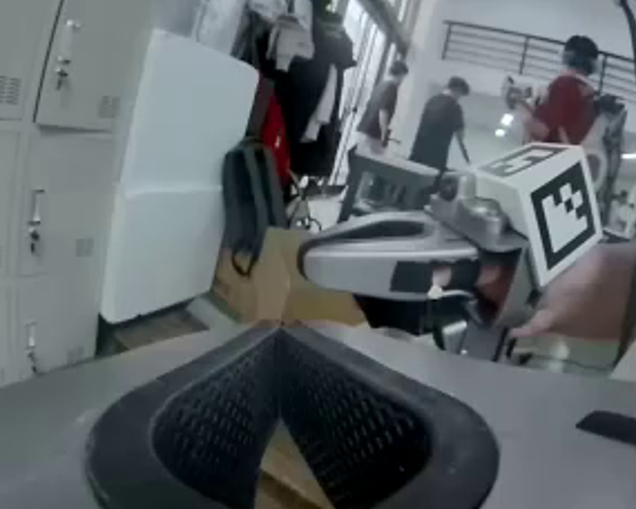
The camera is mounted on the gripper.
Is it more than 1.6 feet from the camera to the point at (172, 179)? (yes/no)
yes

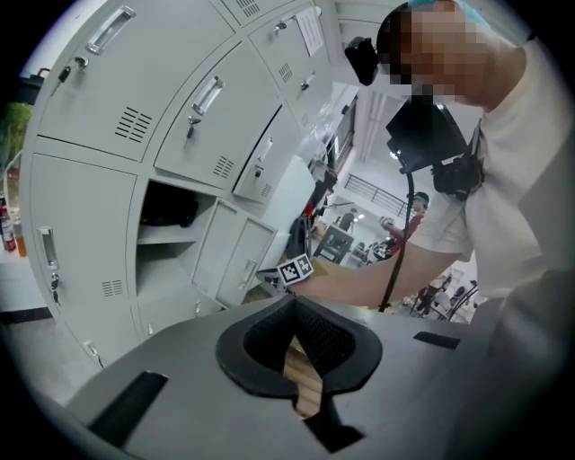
Is it more than 0.64 feet from the camera to the point at (261, 135)? (yes/no)
yes

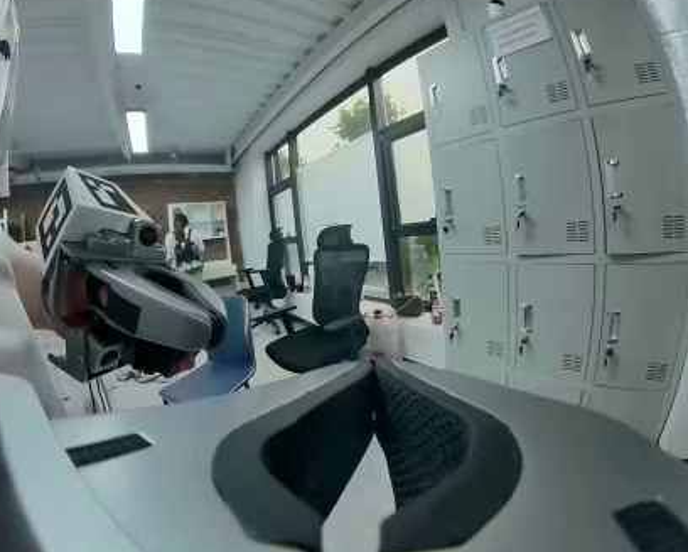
Is it more than 5.9 feet from the camera to the point at (208, 166)? (yes/no)
yes

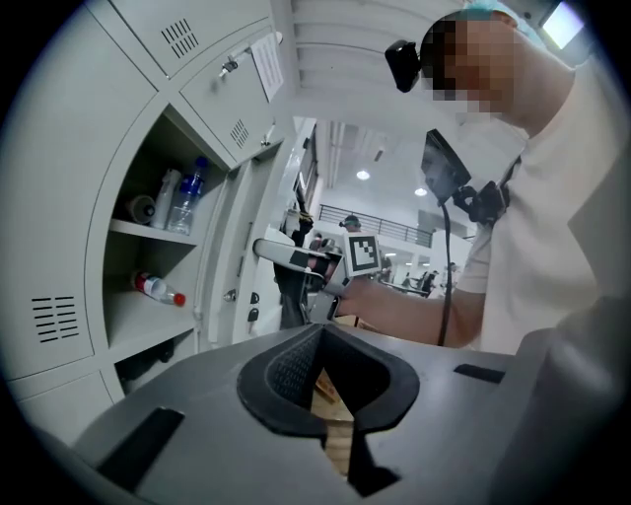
Is it more than 2 feet from the camera to the point at (385, 312)? (yes/no)
no

